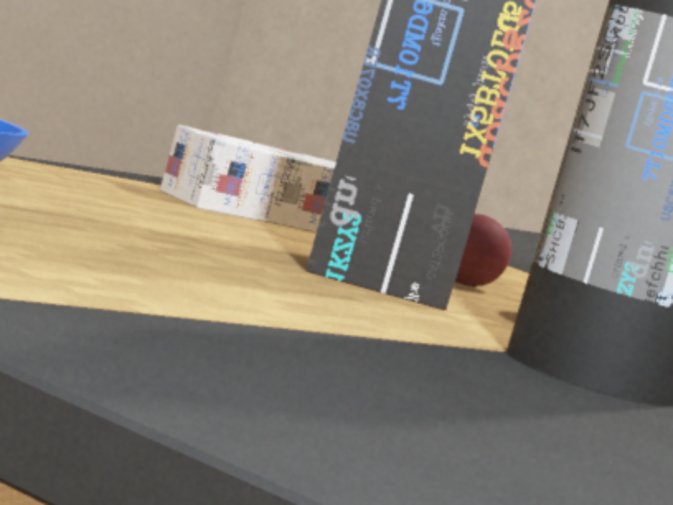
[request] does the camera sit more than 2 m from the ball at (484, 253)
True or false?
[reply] False.
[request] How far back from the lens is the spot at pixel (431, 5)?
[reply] Approximately 0.787 m.
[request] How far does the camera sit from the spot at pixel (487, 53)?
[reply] Approximately 0.789 m.
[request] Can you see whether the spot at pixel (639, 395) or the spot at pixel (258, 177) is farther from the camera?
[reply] The spot at pixel (258, 177).
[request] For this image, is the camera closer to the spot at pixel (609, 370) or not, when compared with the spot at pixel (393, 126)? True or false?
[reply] True.
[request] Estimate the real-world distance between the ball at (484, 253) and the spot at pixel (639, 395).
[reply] Approximately 0.237 m.
